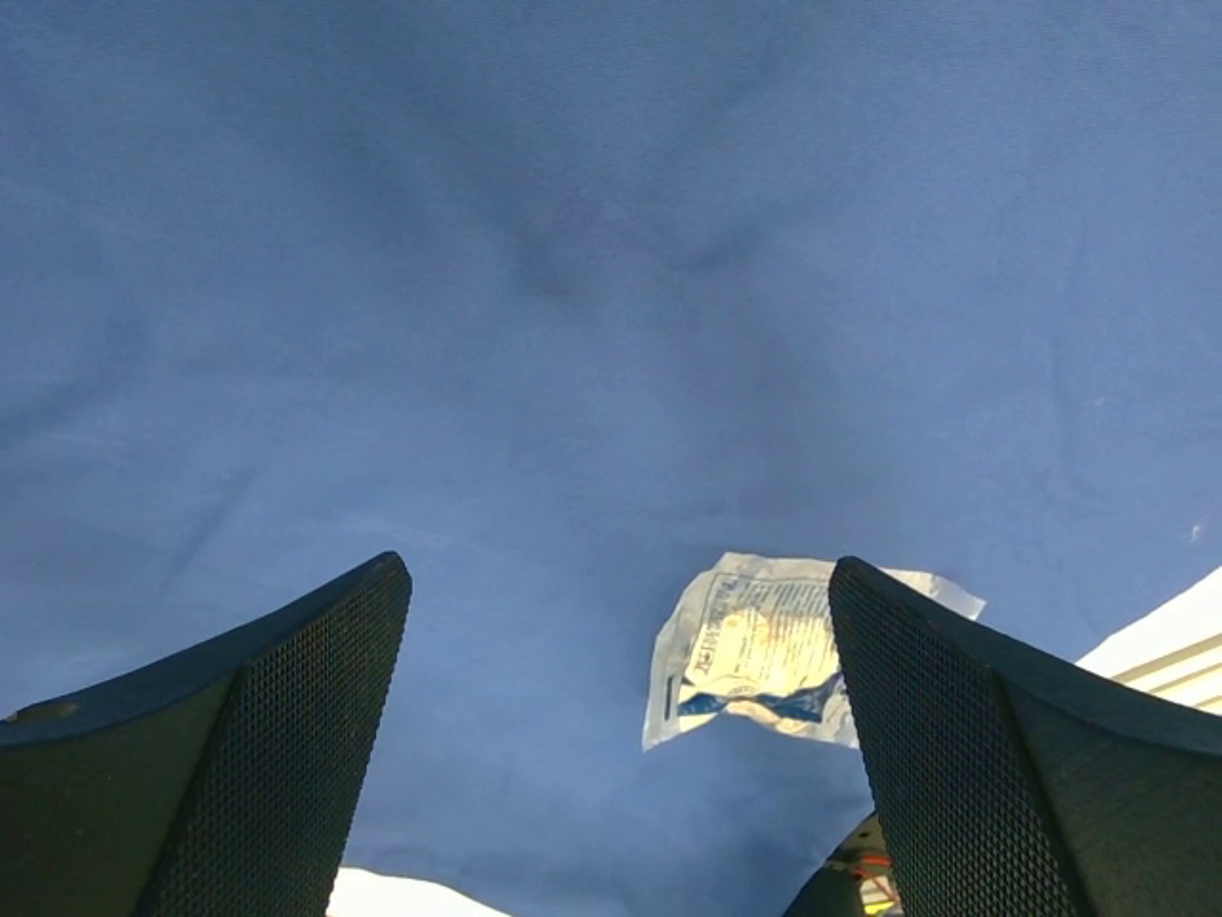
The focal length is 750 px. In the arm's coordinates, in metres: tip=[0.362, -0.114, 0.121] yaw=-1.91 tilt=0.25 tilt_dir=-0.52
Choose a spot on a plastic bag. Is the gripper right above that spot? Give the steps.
Plastic bag: at (745, 648)
Where the gripper would land: (605, 341)
Error right in the picture ≈ 0.056 m
Error up in the picture ≈ -0.138 m
Picture right, in the arm's axes = (cos(yaw), sin(yaw)) = (cos(-1.91), sin(-1.91)) = (-0.333, -0.943)
Picture up, in the arm's axes = (-sin(yaw), cos(yaw)) = (0.943, -0.333)
Move = error right * picture right + error up * picture up = 0.056 * (-0.333, -0.943) + (-0.138) * (0.943, -0.333) = (-0.149, -0.007) m
New position = tip + move = (0.362, -0.114) + (-0.149, -0.007) = (0.213, -0.121) m
Length of the move = sqrt((-0.149)^2 + (-0.007)^2) = 0.149 m
Lined up (within 0.02 m)? 0.149 >= 0.02, so no
